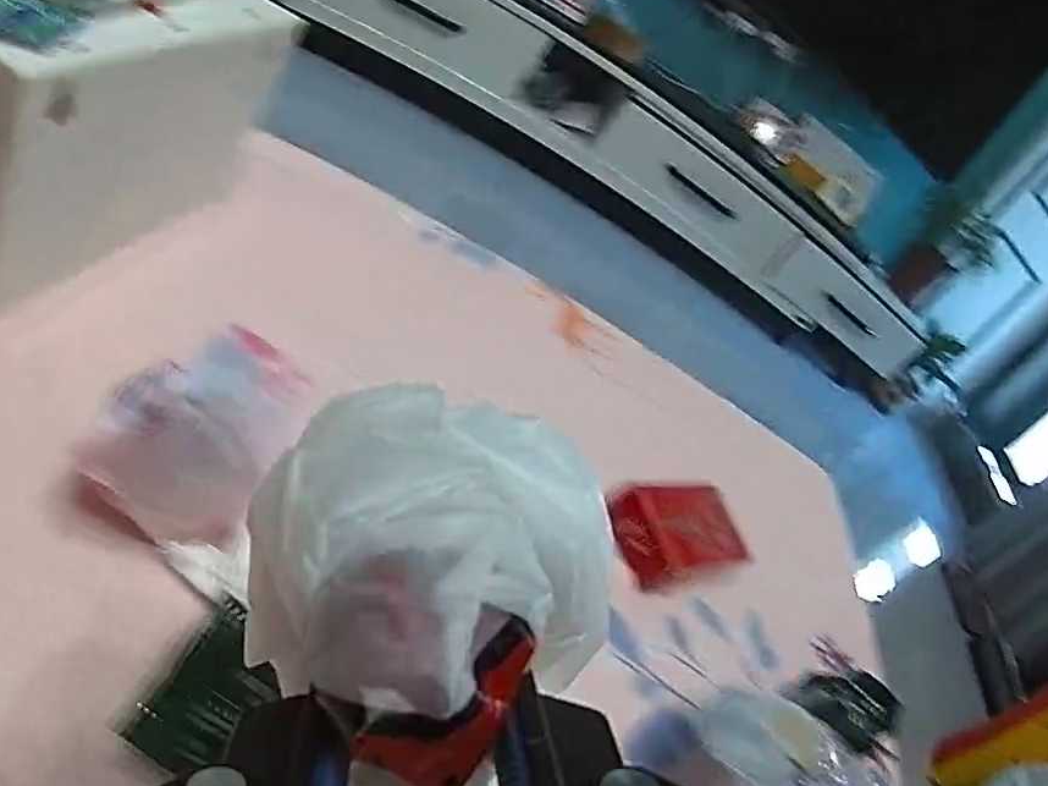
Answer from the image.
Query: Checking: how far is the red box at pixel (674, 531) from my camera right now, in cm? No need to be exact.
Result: approx. 40cm
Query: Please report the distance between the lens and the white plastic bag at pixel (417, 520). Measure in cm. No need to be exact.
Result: approx. 10cm
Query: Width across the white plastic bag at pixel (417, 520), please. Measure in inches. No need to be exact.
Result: approx. 2in
